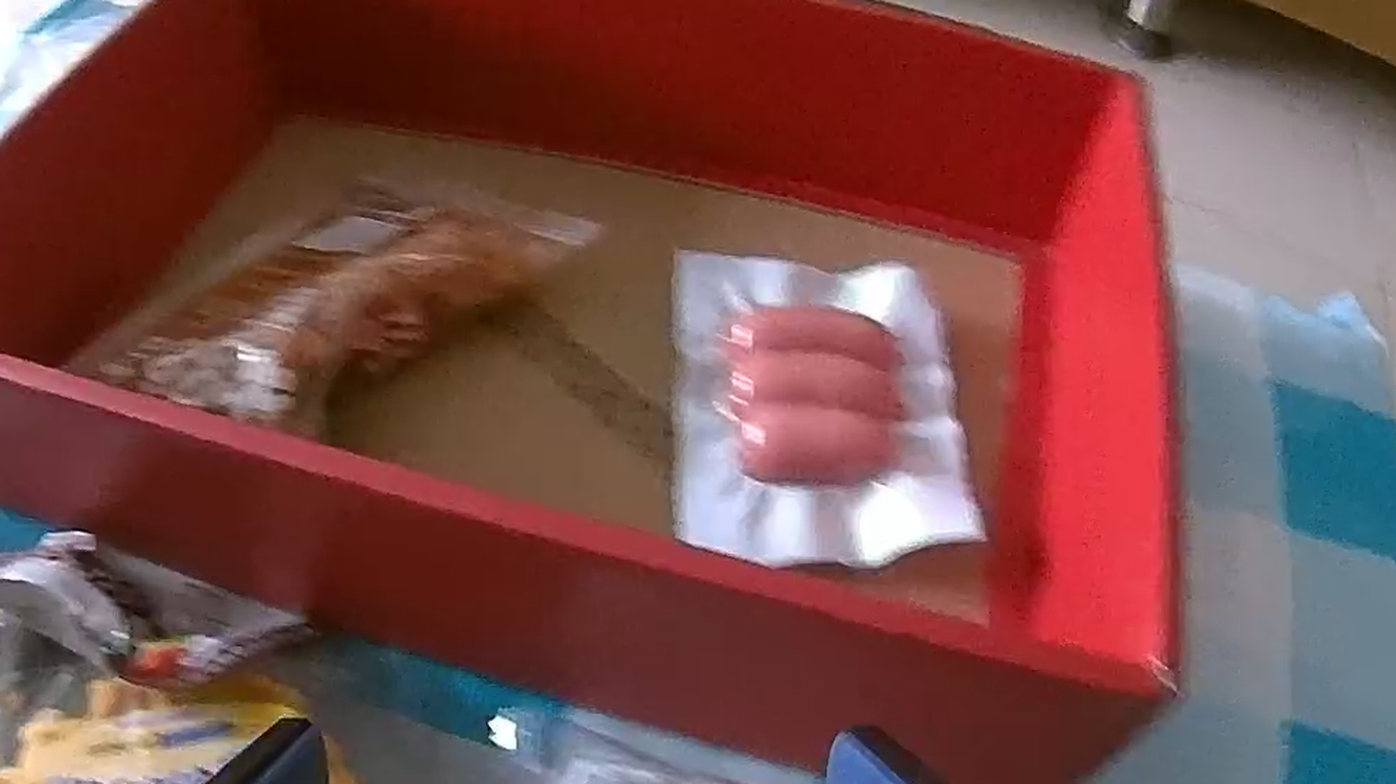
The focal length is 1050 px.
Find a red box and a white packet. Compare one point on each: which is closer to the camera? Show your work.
Red box: pixel (889, 115), depth ~ 27.3 cm
White packet: pixel (913, 507), depth ~ 22.7 cm
Comparison: 22.7 < 27.3
Closer to the camera: white packet
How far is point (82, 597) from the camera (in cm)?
19.1
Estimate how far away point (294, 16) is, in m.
0.308
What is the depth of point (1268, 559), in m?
0.229
